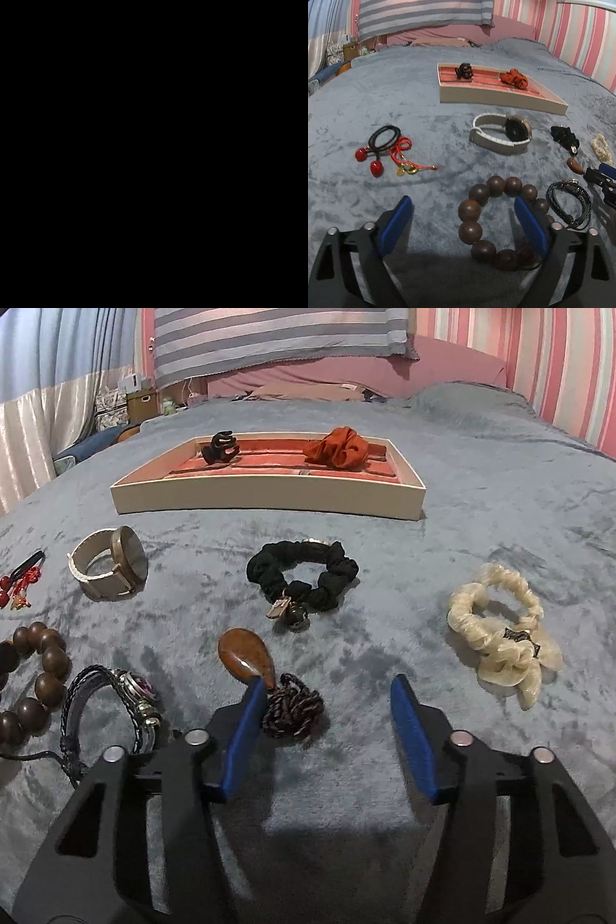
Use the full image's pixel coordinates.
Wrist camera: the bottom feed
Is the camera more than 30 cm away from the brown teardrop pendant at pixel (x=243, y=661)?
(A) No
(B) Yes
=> (A) No
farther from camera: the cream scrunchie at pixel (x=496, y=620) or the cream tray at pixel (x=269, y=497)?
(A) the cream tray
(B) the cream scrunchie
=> (A) the cream tray
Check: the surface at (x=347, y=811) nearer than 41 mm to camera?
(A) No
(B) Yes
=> (A) No
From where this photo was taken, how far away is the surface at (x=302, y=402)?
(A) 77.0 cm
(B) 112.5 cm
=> (B) 112.5 cm
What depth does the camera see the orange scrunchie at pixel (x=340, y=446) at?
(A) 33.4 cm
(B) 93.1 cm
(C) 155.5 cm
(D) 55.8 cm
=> (A) 33.4 cm
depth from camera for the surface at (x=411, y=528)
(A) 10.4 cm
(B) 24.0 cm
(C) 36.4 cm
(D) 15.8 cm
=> (B) 24.0 cm
